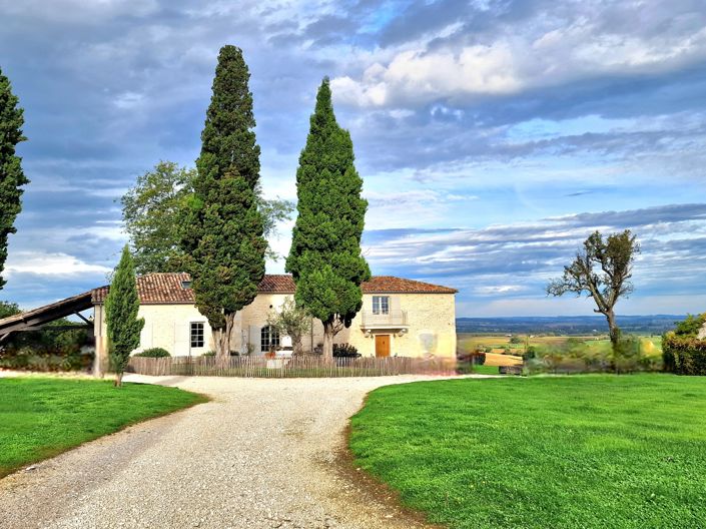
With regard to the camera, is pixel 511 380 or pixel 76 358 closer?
pixel 511 380

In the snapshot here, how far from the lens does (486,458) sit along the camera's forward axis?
964 centimetres

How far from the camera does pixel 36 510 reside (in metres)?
8.02

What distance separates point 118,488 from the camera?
29.4ft

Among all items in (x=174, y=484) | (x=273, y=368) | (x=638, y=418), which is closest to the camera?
(x=174, y=484)

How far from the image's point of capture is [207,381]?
27250 millimetres

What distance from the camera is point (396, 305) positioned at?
4134 centimetres

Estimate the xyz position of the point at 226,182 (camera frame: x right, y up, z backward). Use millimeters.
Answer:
(-6948, 4494, -31484)

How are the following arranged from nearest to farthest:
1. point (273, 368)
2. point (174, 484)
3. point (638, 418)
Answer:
point (174, 484) < point (638, 418) < point (273, 368)

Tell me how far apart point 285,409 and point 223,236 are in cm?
1597

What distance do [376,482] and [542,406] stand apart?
801 cm

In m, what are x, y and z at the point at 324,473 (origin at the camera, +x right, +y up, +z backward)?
(-0.48, -3.55, -9.71)

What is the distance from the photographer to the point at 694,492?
7715 mm

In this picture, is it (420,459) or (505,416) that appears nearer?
(420,459)

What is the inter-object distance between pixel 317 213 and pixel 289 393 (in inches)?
497

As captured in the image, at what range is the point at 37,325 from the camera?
31.4m

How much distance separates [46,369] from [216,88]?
61.4ft

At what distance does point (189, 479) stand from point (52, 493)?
2033 mm

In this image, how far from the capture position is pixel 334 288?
31.4 m

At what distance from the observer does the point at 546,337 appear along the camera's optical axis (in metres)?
37.9

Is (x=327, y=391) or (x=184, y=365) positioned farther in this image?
(x=184, y=365)

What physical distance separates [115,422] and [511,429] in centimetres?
993

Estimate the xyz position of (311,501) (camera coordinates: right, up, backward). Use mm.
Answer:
(-583, -3365, -8125)
